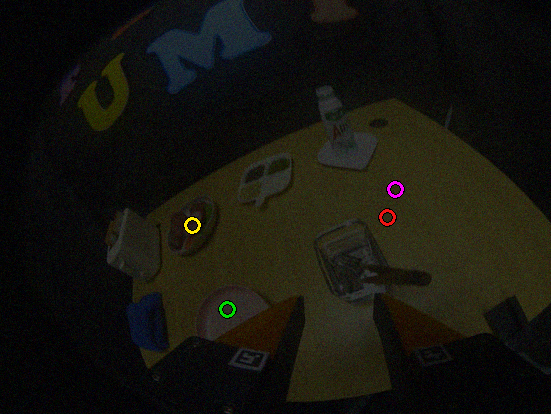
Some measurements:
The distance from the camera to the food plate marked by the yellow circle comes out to 59.0 cm.
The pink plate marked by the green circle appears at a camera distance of 37.7 cm.
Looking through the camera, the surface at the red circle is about 34.5 cm away.
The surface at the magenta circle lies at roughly 37.5 cm from the camera.
